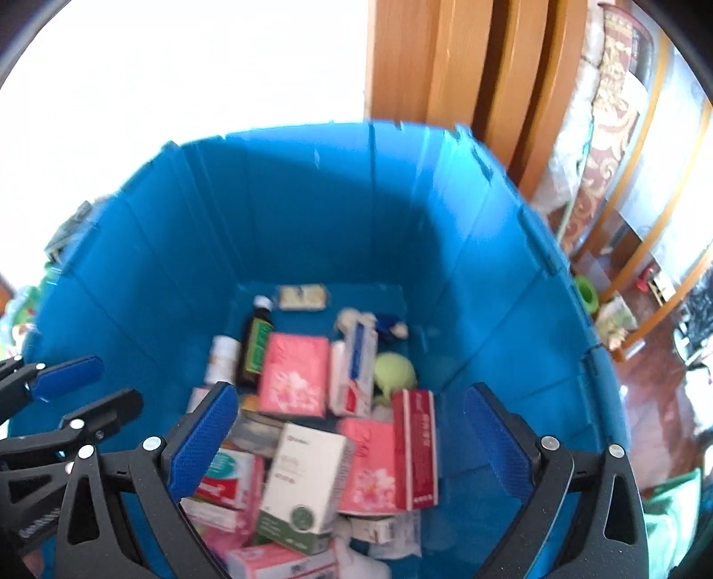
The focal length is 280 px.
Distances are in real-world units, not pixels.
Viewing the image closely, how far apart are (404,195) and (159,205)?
28.1cm

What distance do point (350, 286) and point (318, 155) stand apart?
207mm

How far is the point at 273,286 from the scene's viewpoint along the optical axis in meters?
0.415

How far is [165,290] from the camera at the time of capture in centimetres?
25.1

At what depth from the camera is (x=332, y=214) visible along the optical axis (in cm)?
32.7

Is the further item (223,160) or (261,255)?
(261,255)

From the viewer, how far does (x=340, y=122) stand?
0.776 ft

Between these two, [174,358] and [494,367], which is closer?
[494,367]

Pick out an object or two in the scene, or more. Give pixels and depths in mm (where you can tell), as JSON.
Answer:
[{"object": "red box", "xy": [417, 450]}, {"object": "brown syrup bottle", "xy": [256, 343]}, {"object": "long white-and-red box", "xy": [359, 361]}, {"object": "white-and-green box", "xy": [305, 481]}, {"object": "pink tissue pack", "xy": [292, 379]}, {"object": "deep blue bin", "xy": [312, 214], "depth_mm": 326}]

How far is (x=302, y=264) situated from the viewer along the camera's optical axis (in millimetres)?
388

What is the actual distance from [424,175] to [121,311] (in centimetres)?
34.5

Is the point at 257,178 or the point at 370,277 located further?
the point at 370,277

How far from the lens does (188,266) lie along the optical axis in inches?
11.42

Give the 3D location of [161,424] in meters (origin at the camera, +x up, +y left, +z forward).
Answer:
(-0.134, 0.204, 0.221)

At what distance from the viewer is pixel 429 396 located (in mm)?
277

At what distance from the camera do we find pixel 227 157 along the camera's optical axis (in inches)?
10.09

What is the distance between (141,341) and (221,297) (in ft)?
0.528

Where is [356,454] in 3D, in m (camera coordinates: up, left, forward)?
(-0.161, -0.005, 0.254)
